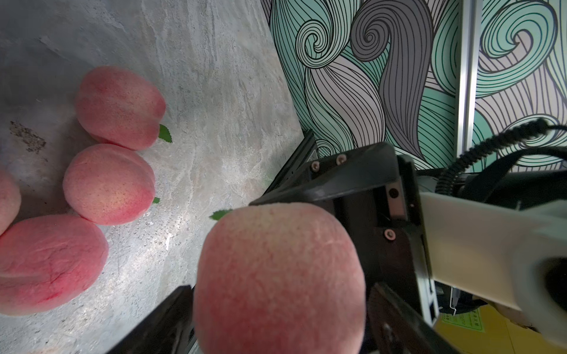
Estimate the gripper-frame move that brings the fingertips to the peach at (280, 289).
a) 0.0 inches right / 1.1 inches down / 0.7 inches back
b) 0.0 inches right / 1.1 inches up / 0.7 inches back
b
